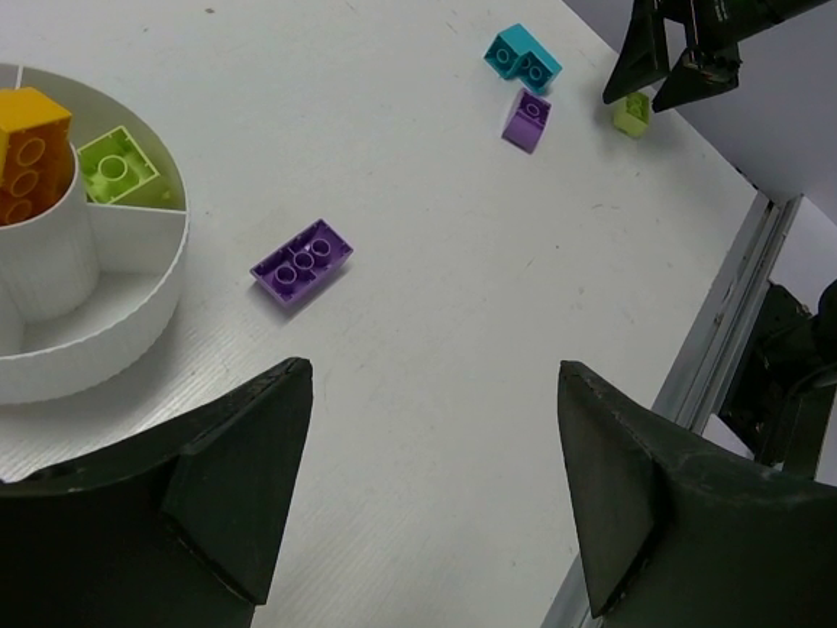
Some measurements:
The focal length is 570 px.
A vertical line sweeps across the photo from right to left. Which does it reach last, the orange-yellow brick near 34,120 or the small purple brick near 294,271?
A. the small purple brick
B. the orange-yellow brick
B
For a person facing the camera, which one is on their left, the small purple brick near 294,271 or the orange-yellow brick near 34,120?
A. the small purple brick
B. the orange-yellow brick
A
